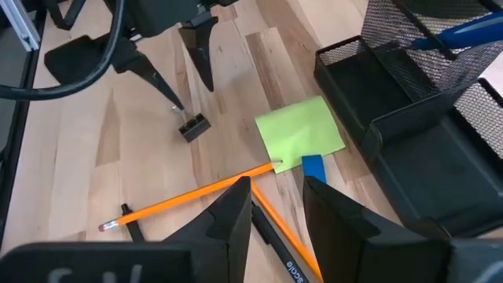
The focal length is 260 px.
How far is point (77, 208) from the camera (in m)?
0.272
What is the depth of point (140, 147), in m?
0.295
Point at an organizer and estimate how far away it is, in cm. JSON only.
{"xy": [420, 113], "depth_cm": 22.5}
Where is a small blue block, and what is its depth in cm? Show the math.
Pixel: (313, 167)
Edges: (304, 171), (323, 168)
Span in the image = sqrt((323 - 304)^2 + (171 - 168)^2) = 19 px
Real span: about 1.9 cm
Depth = focal length * real span / span in the image = 260 * 1.9 / 19 = 26.0 cm
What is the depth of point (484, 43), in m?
0.153
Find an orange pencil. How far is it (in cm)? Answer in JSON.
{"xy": [301, 248], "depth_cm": 22.0}
